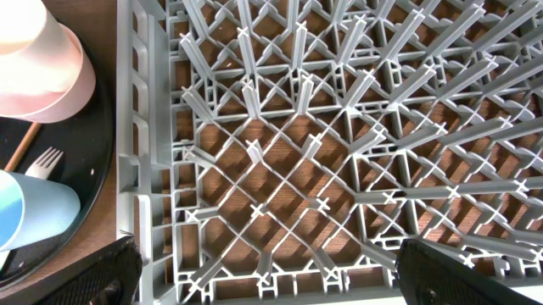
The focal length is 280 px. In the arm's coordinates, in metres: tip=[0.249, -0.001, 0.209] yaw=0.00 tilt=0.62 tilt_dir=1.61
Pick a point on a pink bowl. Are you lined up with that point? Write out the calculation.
Pink bowl: at (46, 108)
Spot straight below the gripper: (274, 220)
Error right in the picture: about -0.233 m
Error up in the picture: about 0.110 m
Picture right, in the arm's axes = (cos(yaw), sin(yaw)) = (cos(0.00), sin(0.00)) = (1.000, 0.000)
Picture up, in the arm's axes = (-sin(yaw), cos(yaw)) = (0.000, 1.000)
Move = error right * picture right + error up * picture up = -0.233 * (1.000, 0.000) + 0.110 * (0.000, 1.000) = (-0.233, 0.110) m
New position = tip + move = (0.249, -0.001) + (-0.233, 0.110) = (0.016, 0.109) m
Distance to move = sqrt((-0.233)^2 + 0.110^2) = 0.258 m
Lined up (within 0.02 m)? 0.258 >= 0.02, so no
